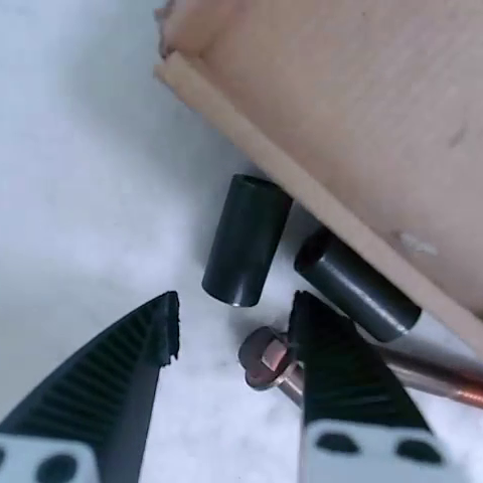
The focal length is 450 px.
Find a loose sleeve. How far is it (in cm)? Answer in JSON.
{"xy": [248, 238], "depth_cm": 13.8}
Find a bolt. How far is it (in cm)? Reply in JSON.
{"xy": [265, 359], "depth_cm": 15.1}
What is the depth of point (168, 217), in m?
0.157
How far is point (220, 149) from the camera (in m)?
0.151
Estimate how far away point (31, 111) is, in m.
0.150
